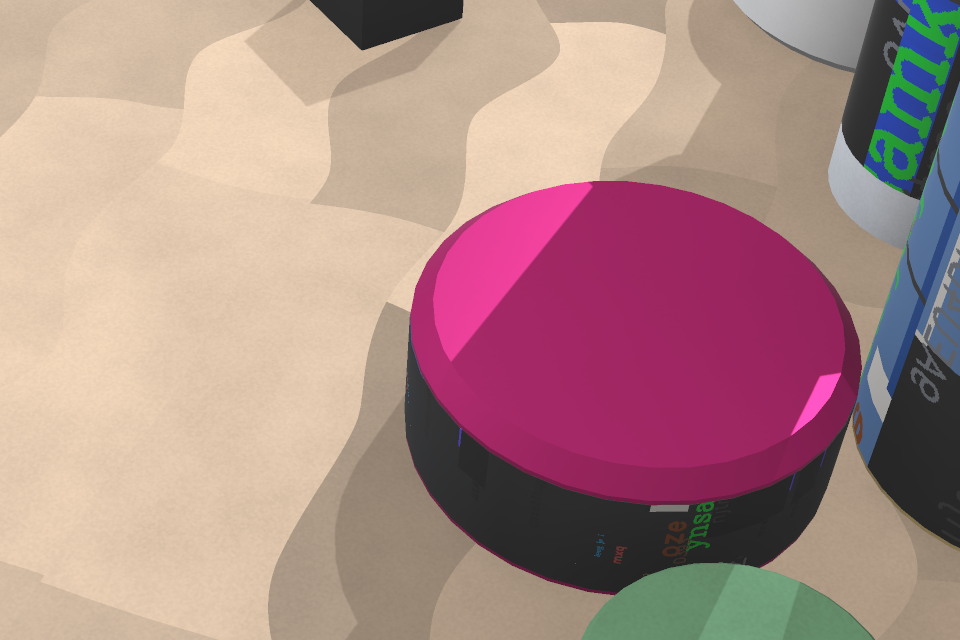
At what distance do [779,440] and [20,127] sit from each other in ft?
0.66

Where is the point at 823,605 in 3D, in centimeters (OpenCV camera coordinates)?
(5.6, 4.7, 26.6)

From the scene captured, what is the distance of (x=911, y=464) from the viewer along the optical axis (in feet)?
1.01

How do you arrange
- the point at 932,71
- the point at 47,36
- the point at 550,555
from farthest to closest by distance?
1. the point at 47,36
2. the point at 932,71
3. the point at 550,555

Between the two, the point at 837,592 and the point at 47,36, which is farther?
the point at 47,36

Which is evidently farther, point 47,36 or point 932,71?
point 47,36

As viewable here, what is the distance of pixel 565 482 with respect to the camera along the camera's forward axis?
0.913ft

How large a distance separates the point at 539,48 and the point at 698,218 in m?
0.12

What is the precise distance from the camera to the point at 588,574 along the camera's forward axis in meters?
0.29

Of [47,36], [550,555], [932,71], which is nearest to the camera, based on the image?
[550,555]

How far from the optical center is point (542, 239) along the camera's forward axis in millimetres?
318

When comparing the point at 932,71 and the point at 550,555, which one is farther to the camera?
the point at 932,71

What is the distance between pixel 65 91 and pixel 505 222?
13.6 centimetres

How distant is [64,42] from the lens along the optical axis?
0.41 meters

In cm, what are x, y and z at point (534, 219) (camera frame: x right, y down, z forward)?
(1.1, -2.0, 32.2)

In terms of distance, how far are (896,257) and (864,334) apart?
0.03 metres

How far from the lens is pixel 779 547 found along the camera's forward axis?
0.991 ft

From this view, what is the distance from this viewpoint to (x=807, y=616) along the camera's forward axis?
0.868ft

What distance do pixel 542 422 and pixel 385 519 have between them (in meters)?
0.04

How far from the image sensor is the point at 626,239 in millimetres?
319

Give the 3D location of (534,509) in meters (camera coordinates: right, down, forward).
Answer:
(0.010, 0.033, 0.286)

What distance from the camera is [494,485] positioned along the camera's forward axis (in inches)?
11.34

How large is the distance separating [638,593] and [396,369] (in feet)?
0.30
